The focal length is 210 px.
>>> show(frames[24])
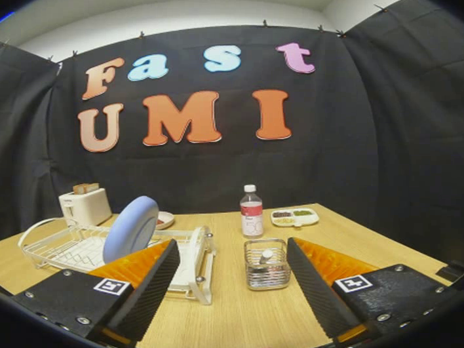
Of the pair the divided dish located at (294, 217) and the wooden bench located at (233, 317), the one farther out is the divided dish.
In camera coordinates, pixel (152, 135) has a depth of 86.5cm.
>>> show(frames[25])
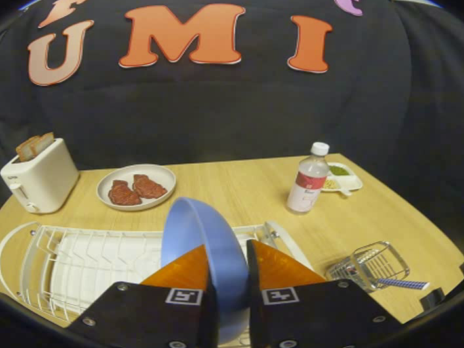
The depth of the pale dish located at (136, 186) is 47.9cm.
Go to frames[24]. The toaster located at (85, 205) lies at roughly 61.9cm from the camera.
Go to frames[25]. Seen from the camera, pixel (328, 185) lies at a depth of 50.3cm.
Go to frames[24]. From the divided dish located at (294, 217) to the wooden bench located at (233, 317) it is 48.9cm.
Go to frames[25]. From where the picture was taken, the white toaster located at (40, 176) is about 33.0cm away.
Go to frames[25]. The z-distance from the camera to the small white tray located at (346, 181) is 51.4cm.
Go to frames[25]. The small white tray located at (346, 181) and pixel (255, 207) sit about 27.1cm from each other.
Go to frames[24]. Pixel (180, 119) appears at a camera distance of 86.1cm.
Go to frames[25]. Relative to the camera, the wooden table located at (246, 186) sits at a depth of 51.9cm.
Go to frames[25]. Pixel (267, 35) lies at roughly 47.6cm from the camera.
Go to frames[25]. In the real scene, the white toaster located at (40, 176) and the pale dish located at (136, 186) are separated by 24.3cm, point to point.
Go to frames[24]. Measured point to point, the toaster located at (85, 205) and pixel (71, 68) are 96.0cm apart.
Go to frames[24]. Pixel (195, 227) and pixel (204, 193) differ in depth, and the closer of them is pixel (195, 227).
